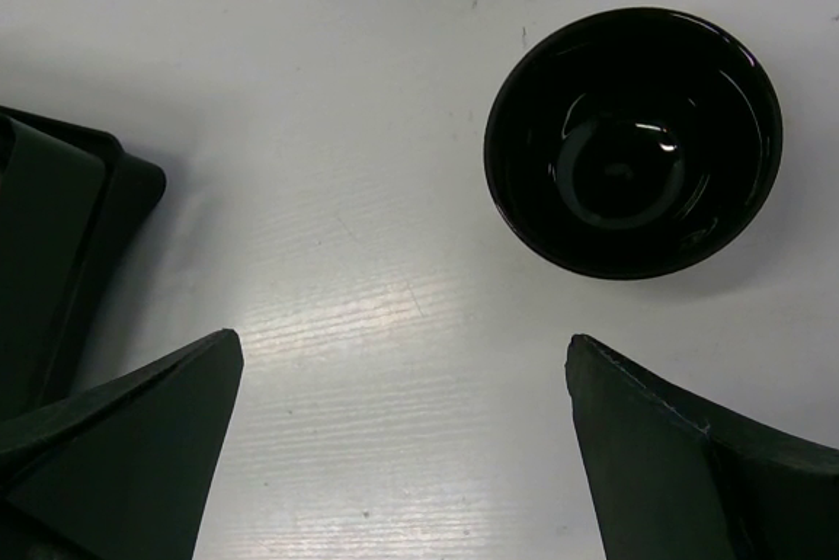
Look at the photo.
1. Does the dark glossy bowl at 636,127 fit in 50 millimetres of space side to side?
no
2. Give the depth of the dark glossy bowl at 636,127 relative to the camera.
10.5 inches
